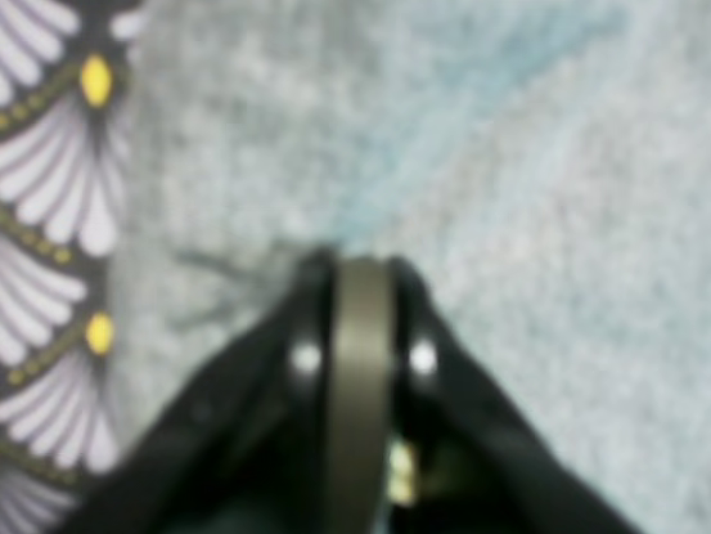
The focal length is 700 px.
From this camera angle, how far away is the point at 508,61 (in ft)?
0.374

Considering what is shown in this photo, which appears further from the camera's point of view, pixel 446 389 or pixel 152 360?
pixel 152 360

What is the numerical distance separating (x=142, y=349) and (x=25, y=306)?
1.9cm

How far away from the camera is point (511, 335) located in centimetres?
12.5

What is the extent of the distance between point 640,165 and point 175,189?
0.082 meters

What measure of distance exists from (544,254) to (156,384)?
0.233ft

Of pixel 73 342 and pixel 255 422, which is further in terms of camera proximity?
pixel 73 342

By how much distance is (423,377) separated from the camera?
92mm

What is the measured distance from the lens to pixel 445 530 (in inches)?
3.46

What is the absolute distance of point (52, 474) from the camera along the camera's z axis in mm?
117

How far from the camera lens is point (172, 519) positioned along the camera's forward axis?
6.8 centimetres

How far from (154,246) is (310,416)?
0.037 meters

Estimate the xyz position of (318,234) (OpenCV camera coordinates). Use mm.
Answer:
(-6, -5, 113)

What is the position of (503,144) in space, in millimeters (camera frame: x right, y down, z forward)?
(25, -20, 121)

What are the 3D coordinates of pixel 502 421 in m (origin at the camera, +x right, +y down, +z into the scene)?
(0.018, 0.019, 0.083)

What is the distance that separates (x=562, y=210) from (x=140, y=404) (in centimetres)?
8.1

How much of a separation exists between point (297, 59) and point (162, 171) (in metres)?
0.026

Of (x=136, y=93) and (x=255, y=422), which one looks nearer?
(x=255, y=422)

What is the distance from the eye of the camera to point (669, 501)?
5.85 inches

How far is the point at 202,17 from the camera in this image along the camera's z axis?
0.105 m

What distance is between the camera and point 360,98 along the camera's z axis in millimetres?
108
